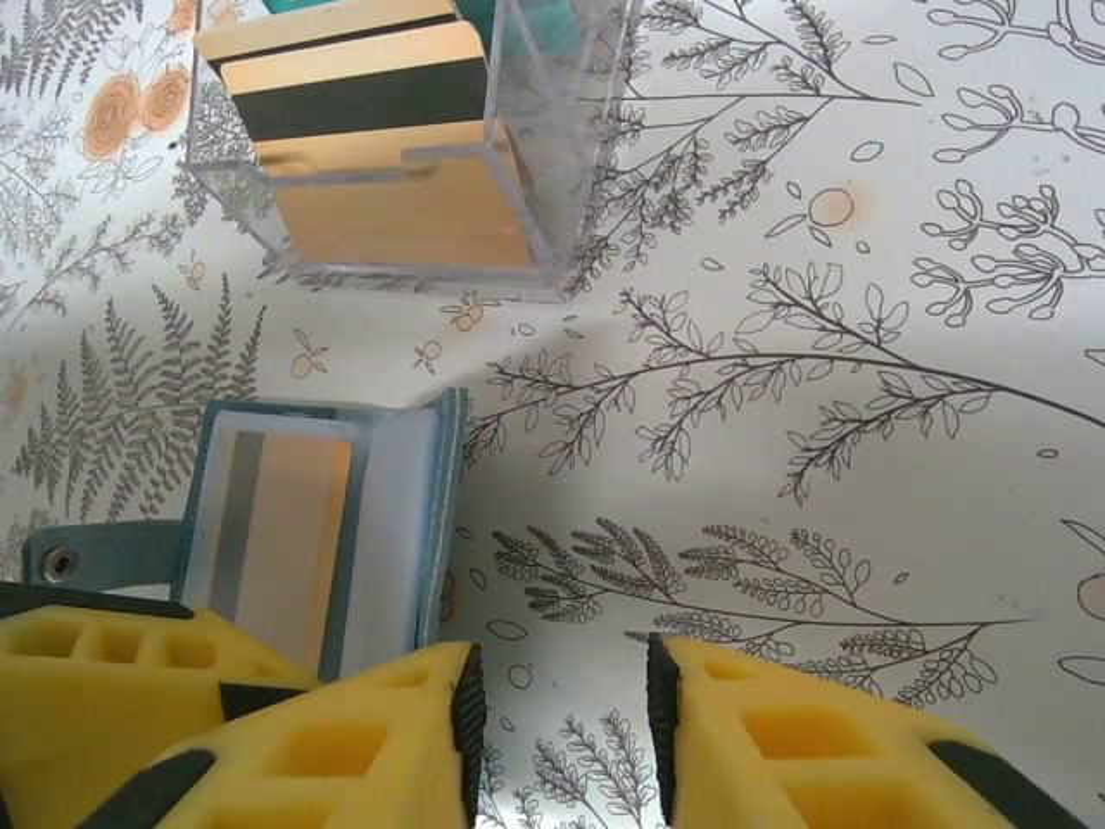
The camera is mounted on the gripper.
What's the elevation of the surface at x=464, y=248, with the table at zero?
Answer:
1.7 centimetres.
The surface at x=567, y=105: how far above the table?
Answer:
2.0 centimetres.
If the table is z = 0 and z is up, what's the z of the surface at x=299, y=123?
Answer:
3.8 centimetres.
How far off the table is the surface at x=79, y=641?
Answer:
7.3 centimetres.
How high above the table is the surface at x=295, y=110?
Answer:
4.0 centimetres.
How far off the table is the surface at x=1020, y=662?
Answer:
0.0 centimetres.
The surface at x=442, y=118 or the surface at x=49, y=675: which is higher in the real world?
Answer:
The surface at x=49, y=675.
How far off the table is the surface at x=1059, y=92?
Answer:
0.0 centimetres.
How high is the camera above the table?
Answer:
14.7 centimetres.
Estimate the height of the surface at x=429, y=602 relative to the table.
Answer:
5.1 centimetres.
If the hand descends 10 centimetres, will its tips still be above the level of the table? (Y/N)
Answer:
N.
